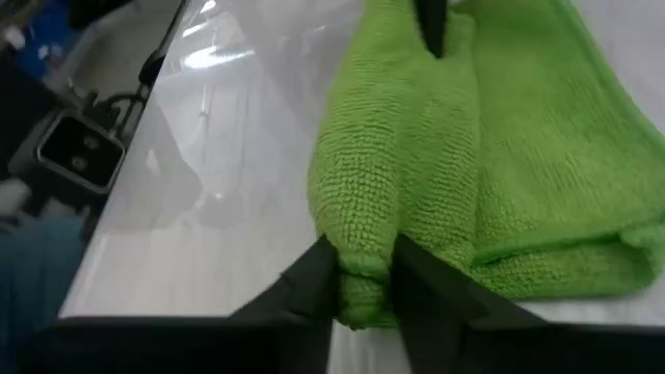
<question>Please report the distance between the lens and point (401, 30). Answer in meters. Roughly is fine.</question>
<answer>0.12 meters</answer>
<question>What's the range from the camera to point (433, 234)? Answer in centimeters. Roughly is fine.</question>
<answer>10 centimeters</answer>
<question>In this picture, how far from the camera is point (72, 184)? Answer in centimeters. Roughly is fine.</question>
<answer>20 centimeters</answer>
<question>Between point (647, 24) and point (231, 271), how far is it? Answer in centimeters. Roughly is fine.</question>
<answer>20 centimeters</answer>
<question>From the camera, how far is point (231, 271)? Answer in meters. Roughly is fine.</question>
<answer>0.15 meters</answer>
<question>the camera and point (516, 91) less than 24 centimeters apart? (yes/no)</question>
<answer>yes</answer>
